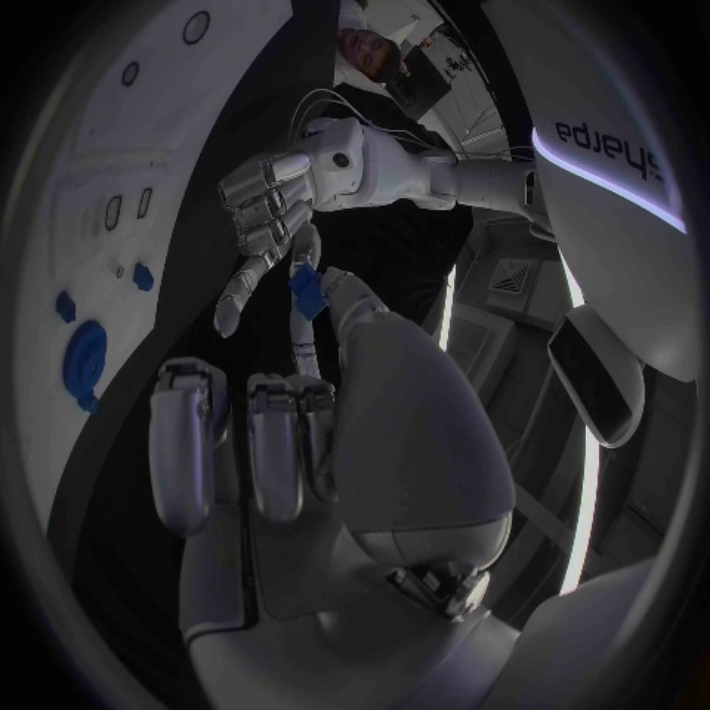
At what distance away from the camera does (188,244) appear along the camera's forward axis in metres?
0.23

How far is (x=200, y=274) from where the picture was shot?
0.35 meters

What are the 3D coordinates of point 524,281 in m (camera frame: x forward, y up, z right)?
(2.065, 0.811, 2.437)

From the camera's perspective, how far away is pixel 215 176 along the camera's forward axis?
0.649 feet

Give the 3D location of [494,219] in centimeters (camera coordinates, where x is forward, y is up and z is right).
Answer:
(222.5, 160.1, 215.7)

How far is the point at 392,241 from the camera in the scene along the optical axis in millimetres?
1097

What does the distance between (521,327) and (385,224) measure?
7.997 feet

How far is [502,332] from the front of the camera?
206.1cm

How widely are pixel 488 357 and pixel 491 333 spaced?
0.891 feet

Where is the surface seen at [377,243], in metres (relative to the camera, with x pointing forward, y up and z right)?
(1.063, 0.508, 0.165)

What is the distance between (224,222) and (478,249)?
3.53m

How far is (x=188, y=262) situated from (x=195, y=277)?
7.8cm

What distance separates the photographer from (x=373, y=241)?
1049mm

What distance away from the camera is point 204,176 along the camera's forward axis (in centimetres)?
17.5

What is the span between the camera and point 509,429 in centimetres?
188.7

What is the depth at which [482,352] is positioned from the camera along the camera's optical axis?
2.17m

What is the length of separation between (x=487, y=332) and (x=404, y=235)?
6.042ft
